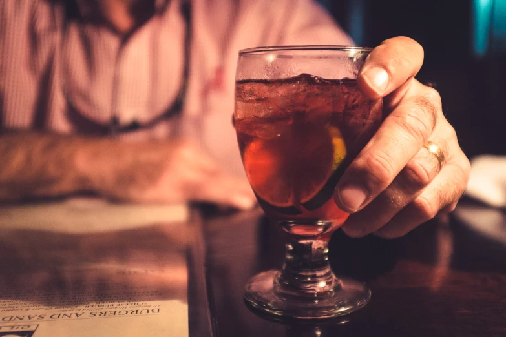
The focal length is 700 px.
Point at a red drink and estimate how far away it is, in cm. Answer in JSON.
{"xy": [302, 144], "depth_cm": 36.9}
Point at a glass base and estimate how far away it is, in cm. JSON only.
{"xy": [304, 310], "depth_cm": 36.1}
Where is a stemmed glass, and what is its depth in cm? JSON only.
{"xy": [302, 166], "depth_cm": 37.3}
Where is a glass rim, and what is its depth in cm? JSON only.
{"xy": [305, 48], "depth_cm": 36.7}
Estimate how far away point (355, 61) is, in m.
0.376
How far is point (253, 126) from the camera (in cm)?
38.5
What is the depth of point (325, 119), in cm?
36.6
